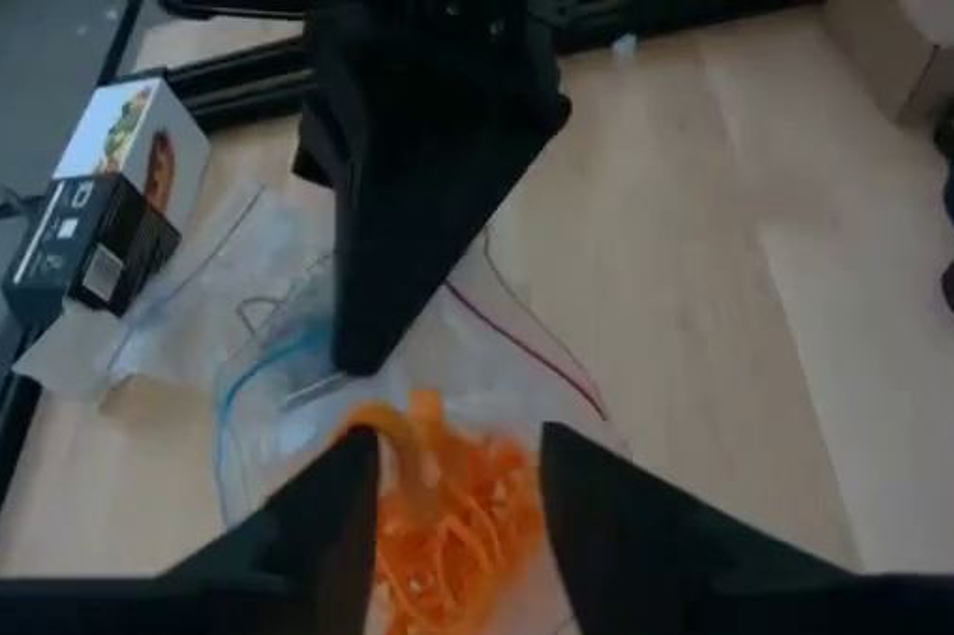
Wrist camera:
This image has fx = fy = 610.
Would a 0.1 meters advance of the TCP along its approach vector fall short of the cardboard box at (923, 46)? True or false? True.
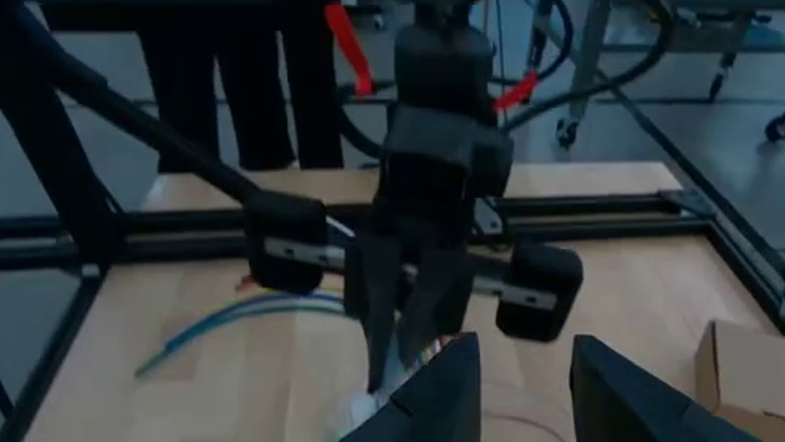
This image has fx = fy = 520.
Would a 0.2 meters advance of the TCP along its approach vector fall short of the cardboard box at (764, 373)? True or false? True.
